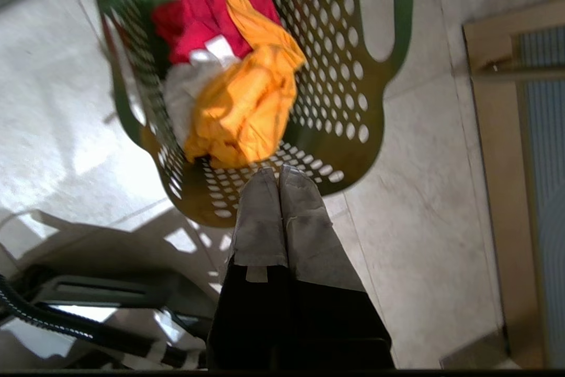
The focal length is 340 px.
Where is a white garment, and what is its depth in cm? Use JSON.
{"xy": [188, 76], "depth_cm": 55.0}
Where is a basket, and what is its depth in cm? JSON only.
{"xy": [332, 139], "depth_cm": 51.7}
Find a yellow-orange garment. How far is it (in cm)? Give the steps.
Pixel: (246, 98)
Opposite edges: (213, 79), (292, 103)
Span in the image = √((292 - 213)² + (103 - 79)²) = 83 px
Physical span ≈ 13.9 cm
Depth = focal length · physical span / span in the image = 340 · 13.9 / 83 = 56.9 cm
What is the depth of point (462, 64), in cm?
76.7
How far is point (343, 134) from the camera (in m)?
0.49
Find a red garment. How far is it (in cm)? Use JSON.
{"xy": [202, 21], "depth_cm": 52.9}
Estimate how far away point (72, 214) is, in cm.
65.7
